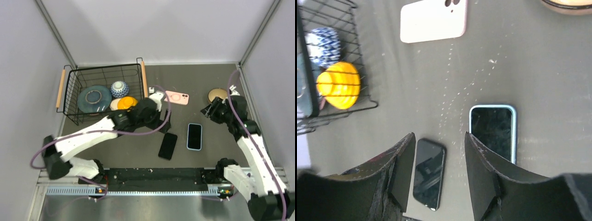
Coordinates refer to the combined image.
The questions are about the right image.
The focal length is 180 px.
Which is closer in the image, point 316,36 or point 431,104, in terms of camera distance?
point 431,104

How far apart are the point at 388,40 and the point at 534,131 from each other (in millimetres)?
368

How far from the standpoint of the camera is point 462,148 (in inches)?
13.36

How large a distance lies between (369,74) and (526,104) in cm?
38.6

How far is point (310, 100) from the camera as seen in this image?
323 millimetres

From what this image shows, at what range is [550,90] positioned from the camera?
256 millimetres

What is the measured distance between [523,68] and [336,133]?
1.914 ft

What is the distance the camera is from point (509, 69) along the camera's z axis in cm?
28.3

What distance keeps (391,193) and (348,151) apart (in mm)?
552

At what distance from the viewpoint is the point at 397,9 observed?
40.1 centimetres

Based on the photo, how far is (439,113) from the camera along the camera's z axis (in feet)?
1.19

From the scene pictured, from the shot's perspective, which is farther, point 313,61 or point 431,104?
point 313,61

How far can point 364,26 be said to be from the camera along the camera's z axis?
464mm

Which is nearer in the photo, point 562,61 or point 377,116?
point 562,61

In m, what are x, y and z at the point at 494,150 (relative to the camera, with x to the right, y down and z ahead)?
(0.081, 0.063, 0.294)

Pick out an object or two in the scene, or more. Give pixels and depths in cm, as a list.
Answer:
- case (429,172): 37.7 cm

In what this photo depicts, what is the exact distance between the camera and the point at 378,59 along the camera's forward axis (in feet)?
1.47

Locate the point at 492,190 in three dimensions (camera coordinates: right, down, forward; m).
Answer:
(0.018, 0.030, 0.068)
